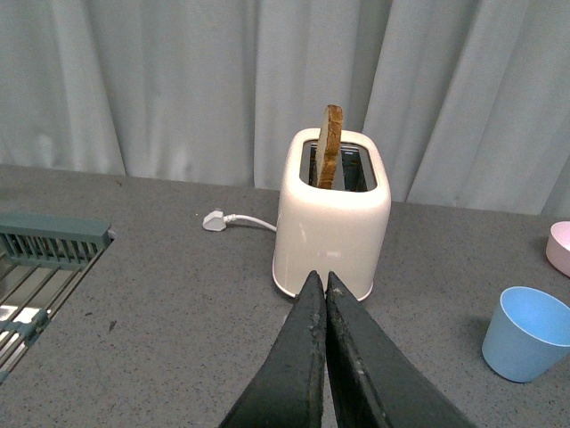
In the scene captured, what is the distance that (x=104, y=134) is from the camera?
680 millimetres

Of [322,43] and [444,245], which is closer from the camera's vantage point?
[322,43]

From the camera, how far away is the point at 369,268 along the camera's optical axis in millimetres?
435

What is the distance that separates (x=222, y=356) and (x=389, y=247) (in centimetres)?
32.4

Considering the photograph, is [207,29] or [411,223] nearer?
[207,29]

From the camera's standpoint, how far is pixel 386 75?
56.5 cm

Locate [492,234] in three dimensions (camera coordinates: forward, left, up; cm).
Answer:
(63.2, -37.1, -2.8)

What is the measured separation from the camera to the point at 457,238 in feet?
2.025

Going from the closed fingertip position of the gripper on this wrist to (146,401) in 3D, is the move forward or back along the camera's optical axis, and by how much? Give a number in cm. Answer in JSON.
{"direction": "forward", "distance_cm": 24.9}

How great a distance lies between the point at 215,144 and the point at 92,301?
35.6 cm

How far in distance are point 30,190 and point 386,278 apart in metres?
0.668

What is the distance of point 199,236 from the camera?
0.578 meters

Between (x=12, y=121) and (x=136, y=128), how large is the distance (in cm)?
25.3

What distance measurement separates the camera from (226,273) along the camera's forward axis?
1.667 feet

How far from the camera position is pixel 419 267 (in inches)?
21.43

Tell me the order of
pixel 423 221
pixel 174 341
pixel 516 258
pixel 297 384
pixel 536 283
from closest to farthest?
pixel 297 384 < pixel 174 341 < pixel 536 283 < pixel 516 258 < pixel 423 221

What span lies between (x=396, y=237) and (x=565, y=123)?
0.340 meters

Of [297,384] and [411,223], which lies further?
[411,223]

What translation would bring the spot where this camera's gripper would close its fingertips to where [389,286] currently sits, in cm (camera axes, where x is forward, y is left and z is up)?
(40.5, -14.0, -7.7)

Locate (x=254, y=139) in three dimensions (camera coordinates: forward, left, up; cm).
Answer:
(67.1, 5.7, 15.0)

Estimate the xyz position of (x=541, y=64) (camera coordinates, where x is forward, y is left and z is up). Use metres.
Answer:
(0.546, -0.398, 0.240)

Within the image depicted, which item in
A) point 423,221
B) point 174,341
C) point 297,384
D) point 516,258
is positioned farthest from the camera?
point 423,221

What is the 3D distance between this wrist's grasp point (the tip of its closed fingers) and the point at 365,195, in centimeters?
29.8

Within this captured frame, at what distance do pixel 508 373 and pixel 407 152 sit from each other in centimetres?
39.9

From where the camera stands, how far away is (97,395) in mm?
353

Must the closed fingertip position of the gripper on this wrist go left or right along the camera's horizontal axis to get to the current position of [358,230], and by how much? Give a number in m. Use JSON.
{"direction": "right", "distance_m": 0.071}

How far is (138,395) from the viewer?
355 millimetres
